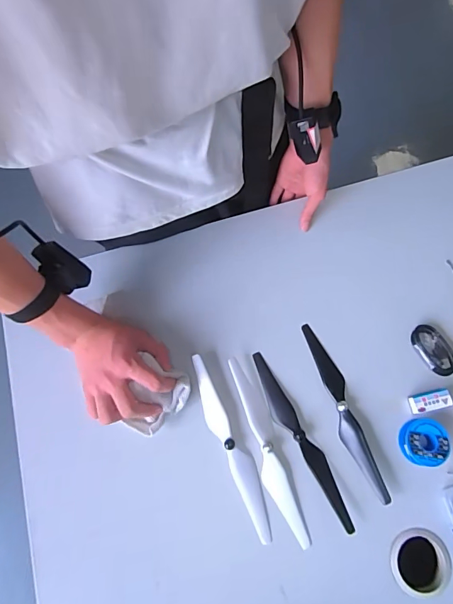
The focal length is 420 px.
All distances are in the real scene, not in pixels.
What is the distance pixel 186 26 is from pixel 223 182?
0.821 feet

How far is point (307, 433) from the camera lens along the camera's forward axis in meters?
0.552

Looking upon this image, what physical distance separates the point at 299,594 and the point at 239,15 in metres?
0.583

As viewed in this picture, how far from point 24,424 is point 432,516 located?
528 millimetres

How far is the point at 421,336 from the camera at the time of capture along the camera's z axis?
58.2 centimetres

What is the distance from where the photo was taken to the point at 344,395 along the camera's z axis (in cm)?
56.4

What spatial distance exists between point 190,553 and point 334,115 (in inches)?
22.65

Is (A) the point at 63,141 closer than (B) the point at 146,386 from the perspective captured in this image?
Yes

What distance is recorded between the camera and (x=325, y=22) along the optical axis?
1.336ft

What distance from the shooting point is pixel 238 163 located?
1.750ft

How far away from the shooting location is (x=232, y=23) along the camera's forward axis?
0.945 ft

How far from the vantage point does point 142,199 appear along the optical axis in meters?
0.486

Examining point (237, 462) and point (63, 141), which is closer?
point (63, 141)

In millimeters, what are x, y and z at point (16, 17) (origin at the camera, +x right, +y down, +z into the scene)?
(-105, -144, 207)

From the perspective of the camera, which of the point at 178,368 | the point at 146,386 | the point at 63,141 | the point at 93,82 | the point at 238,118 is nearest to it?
the point at 93,82

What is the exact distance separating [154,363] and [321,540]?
291 mm

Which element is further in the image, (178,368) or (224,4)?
(178,368)

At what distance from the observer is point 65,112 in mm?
280

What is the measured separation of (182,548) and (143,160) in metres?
0.465

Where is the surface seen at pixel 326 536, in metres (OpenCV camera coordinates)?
(0.120, 0.275, 0.515)

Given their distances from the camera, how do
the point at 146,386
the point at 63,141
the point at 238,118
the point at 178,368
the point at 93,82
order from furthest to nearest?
the point at 178,368
the point at 146,386
the point at 238,118
the point at 63,141
the point at 93,82

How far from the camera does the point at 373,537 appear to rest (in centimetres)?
51.6

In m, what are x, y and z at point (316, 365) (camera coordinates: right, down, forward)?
(0.125, 0.085, 0.582)
